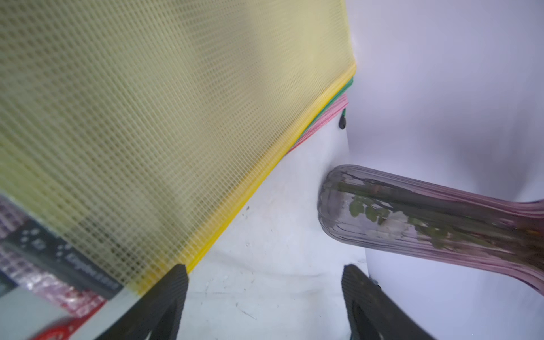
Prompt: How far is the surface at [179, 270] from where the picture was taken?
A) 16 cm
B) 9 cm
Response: B

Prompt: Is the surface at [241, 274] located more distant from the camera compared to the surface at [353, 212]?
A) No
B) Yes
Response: A

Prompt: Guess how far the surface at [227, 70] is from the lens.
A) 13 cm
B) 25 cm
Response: A

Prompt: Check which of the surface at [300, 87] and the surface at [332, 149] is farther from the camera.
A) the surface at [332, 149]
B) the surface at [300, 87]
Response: A

